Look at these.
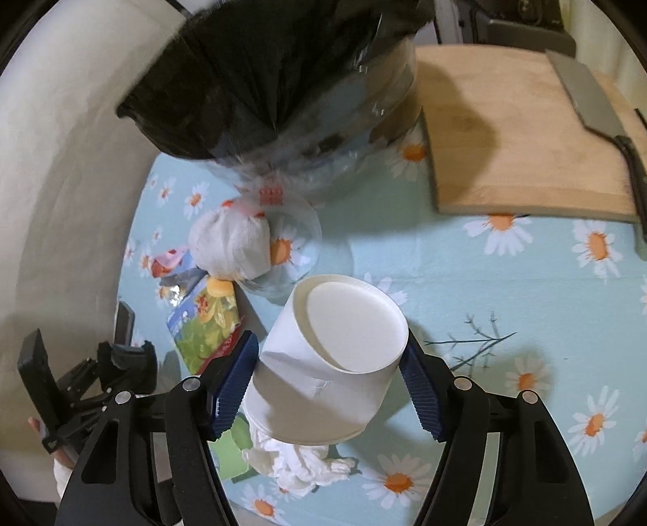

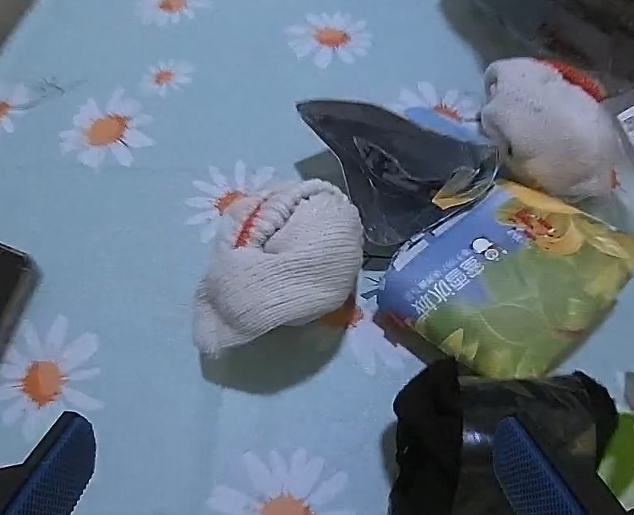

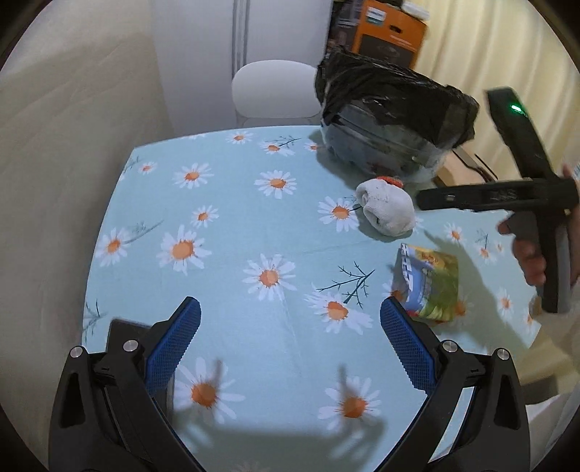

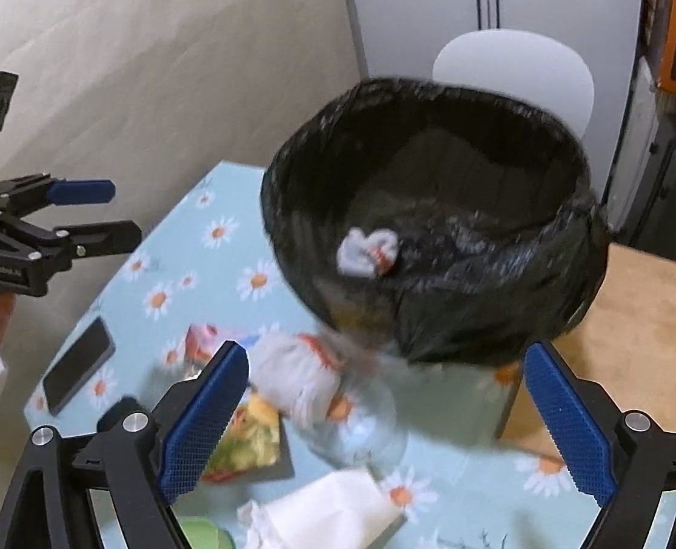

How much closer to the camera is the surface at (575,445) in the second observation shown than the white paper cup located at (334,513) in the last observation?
10.3 centimeters
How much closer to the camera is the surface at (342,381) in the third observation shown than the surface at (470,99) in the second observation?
12.5 centimeters
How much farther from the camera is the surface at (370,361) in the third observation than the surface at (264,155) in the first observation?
3.3 centimeters
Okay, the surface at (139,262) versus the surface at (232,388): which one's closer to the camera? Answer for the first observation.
The surface at (232,388)
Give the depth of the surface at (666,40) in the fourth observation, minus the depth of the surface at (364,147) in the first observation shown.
30.4 centimeters
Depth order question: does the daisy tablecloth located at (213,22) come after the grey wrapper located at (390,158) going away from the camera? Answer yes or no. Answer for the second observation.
Yes
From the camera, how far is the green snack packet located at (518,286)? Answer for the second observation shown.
19.4 centimeters
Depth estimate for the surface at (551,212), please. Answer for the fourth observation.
27.8 centimeters
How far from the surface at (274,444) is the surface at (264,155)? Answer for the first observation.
21.6 centimeters
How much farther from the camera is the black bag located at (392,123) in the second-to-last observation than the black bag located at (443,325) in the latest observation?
4.7 centimeters
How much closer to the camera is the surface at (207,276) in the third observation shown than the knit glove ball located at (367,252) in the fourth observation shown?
15.1 centimeters
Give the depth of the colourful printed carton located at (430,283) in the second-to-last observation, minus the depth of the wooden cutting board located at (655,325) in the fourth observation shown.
-8.3 centimeters
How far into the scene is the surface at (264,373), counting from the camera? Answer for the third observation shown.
16.6 centimeters
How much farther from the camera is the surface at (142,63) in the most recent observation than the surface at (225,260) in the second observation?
31.4 centimeters
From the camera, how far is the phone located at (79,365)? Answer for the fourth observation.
43.4 centimeters
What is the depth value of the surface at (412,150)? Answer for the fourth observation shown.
36.9 centimeters
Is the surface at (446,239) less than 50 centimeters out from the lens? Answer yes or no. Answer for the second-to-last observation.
Yes
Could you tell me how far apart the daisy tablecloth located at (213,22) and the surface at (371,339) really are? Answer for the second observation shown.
25.2 centimeters
